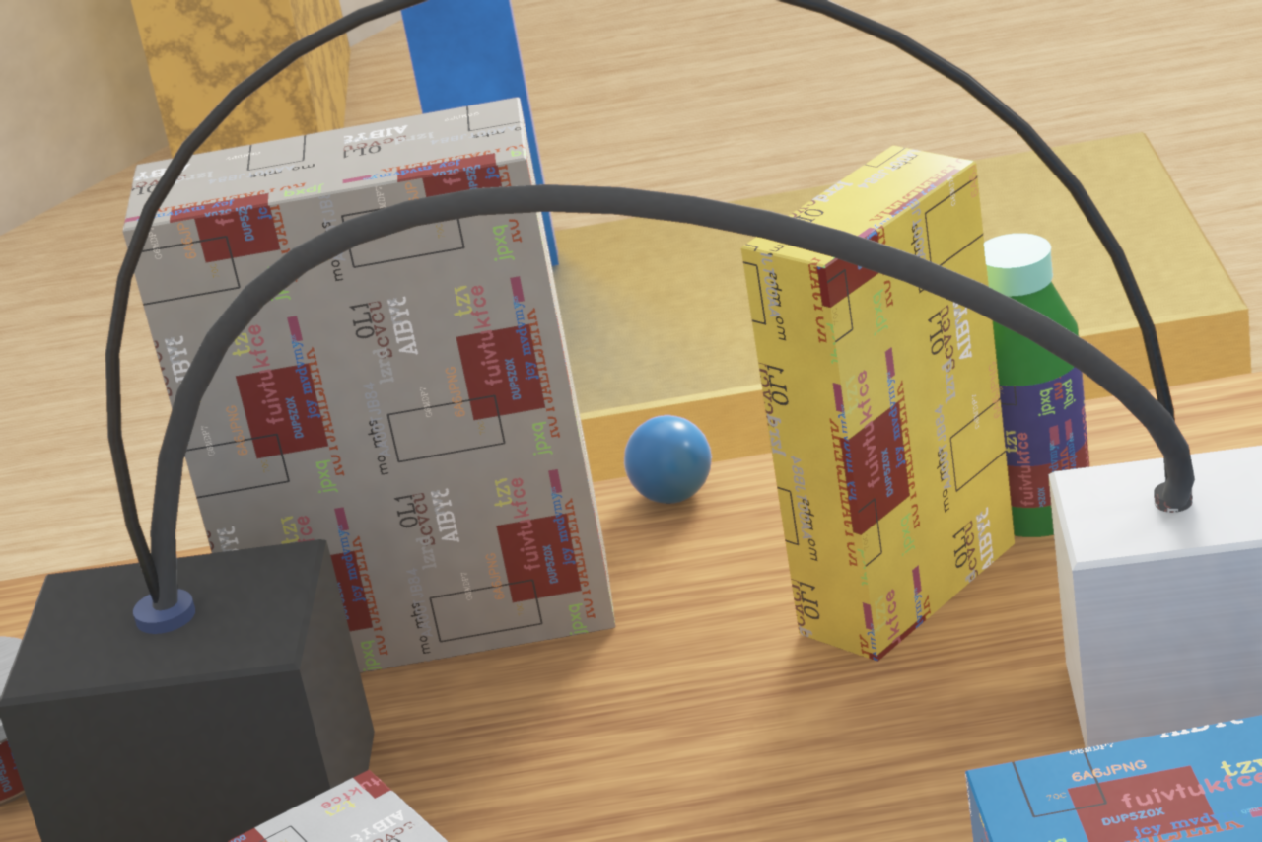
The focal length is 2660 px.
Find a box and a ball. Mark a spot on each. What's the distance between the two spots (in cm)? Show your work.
Box: at (881, 406), depth: about 102.6 cm
Ball: at (667, 459), depth: about 117.2 cm
Difference across the image: about 8.4 cm
Depth difference = 117.2 - 102.6 = 14.6 cm
Straight-line distance = sqrt(difference across the image^2 + depth difference^2) = sqrt(8.4^2 + 14.6^2) = 16.8 cm
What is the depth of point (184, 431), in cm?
97.1
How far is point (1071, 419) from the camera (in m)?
1.104
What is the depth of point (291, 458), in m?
1.064
